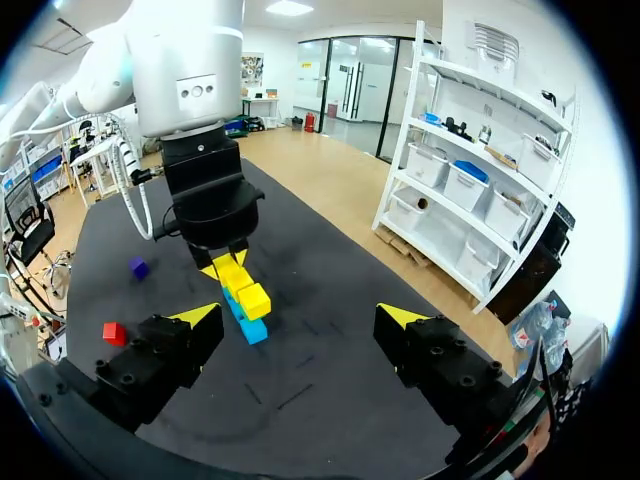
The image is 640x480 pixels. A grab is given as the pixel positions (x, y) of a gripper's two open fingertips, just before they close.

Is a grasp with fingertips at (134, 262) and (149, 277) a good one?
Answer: Yes

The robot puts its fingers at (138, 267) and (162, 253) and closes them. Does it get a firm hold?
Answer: No

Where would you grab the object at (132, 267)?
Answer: [[131, 277], [150, 263]]

